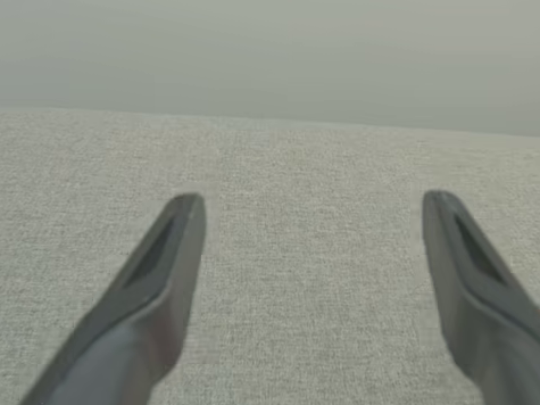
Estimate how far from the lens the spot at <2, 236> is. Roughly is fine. Approximately 30cm
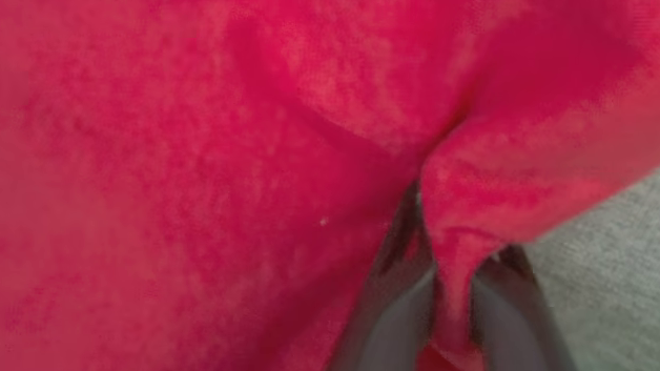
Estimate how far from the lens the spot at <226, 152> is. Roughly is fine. Approximately 11cm
